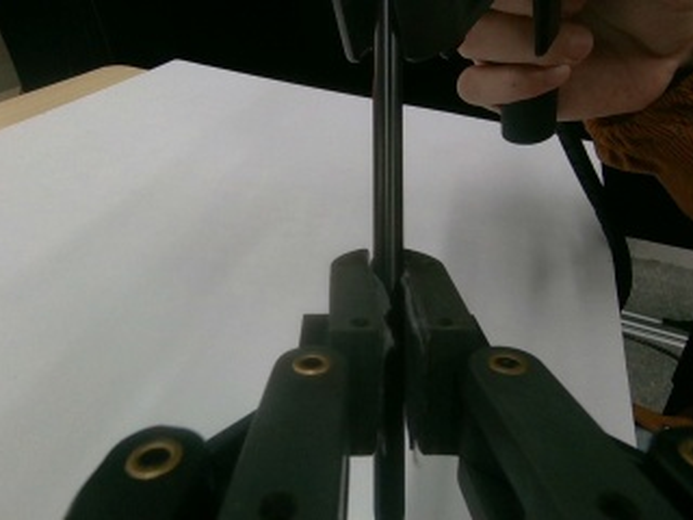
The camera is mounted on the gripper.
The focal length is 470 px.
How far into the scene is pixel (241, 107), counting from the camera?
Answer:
475 mm.
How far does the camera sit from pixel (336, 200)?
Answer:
354 mm.
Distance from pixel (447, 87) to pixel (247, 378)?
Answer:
876 mm.
